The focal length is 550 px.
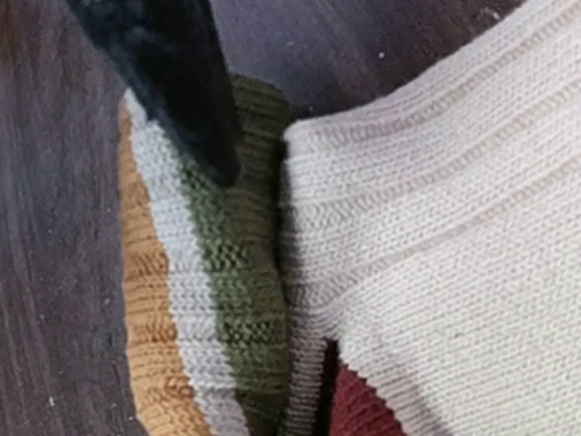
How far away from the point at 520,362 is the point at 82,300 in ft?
0.394

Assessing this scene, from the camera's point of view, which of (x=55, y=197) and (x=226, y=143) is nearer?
(x=226, y=143)

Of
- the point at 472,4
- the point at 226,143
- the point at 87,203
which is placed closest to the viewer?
the point at 226,143

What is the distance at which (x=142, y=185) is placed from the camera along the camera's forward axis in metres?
0.086

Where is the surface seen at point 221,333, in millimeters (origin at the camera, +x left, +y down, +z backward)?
(10, 18, -82)

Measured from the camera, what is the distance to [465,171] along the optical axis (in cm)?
8.0

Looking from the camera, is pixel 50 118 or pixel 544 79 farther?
pixel 50 118

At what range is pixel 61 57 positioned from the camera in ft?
0.588

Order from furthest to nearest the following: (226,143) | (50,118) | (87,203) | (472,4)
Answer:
(50,118) > (87,203) > (472,4) > (226,143)

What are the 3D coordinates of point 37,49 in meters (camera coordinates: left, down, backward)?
(0.101, -0.068, -0.196)

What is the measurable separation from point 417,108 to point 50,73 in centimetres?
15.0

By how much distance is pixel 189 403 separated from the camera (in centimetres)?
7.8

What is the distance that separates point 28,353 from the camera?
167 millimetres

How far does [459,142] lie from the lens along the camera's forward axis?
82 mm

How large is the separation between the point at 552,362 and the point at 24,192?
17.8 centimetres

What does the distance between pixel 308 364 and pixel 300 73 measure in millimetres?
58

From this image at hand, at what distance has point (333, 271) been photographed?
0.089m

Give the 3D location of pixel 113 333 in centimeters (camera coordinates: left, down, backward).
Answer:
(4.6, 3.1, -13.7)

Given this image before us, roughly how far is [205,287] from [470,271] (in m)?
0.040

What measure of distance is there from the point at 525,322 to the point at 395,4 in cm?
6.2

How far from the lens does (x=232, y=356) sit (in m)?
0.082

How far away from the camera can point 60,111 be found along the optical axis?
173mm

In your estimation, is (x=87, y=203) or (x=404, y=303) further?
(x=87, y=203)
